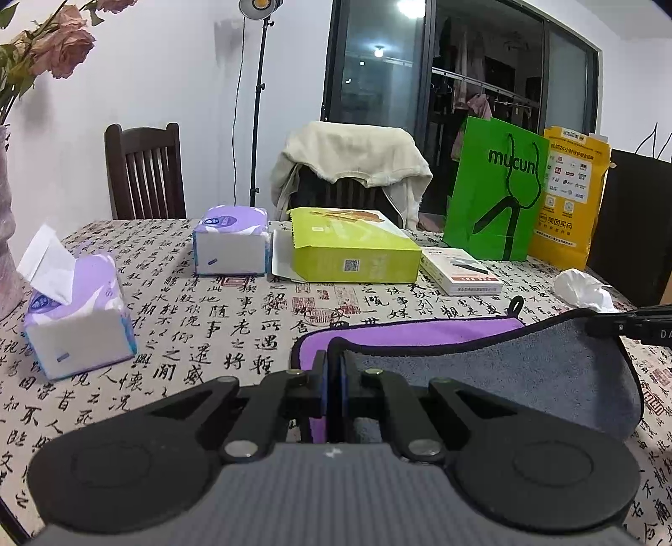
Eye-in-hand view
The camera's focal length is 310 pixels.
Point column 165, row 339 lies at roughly 0.273m from the camera.
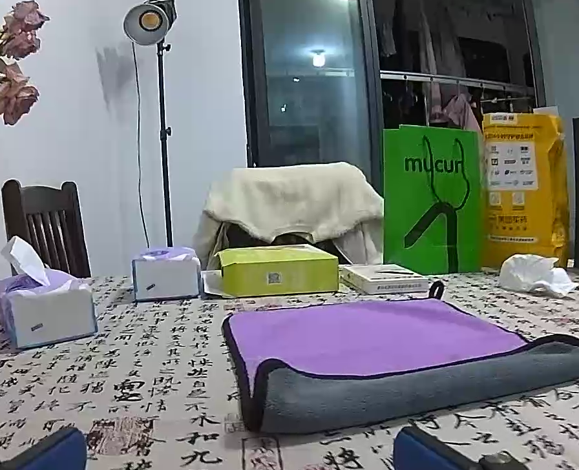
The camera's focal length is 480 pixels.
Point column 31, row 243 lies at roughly 1.070m from the camera.
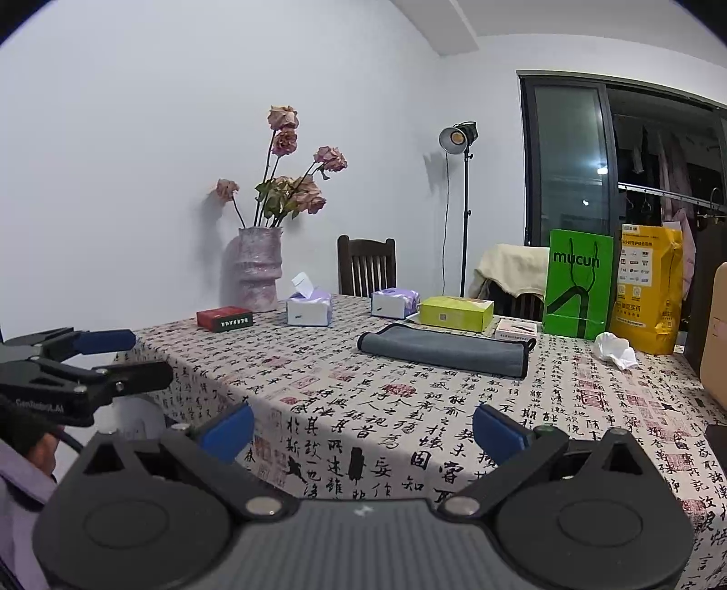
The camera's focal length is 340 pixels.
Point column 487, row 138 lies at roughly 2.007m from the camera.
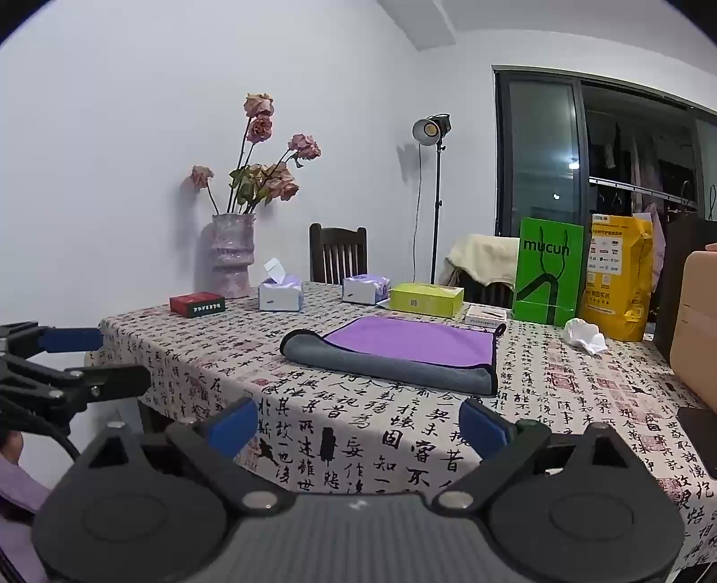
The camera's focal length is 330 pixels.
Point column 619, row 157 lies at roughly 2.303m from the camera.
